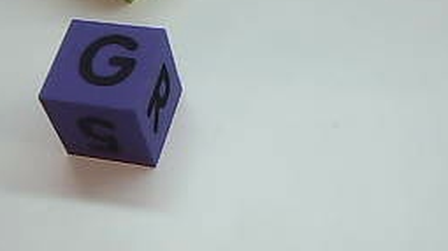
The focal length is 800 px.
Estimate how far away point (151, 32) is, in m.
0.391
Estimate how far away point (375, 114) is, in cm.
40.3
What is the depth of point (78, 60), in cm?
39.0
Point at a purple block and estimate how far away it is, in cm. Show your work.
Position in the image: (111, 92)
Edge pixels: (100, 156), (121, 24)
Size in the image = √((121 - 100)² + (156 - 24)²) = 134 px
Physical size ≈ 6.8 cm
Distance from the camera = focal length · physical size / size in the image = 800 · 6.8 / 134 = 40.6 cm
